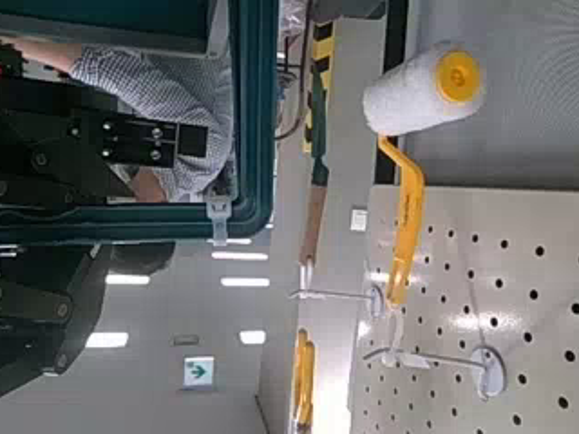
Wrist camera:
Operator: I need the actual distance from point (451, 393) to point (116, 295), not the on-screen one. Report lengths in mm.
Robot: 4099
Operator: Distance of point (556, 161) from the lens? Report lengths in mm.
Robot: 278
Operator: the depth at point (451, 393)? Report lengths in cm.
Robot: 32.4
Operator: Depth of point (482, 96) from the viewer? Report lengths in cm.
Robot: 21.4
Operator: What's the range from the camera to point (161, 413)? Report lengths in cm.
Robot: 344.1
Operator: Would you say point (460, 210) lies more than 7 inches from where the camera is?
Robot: yes
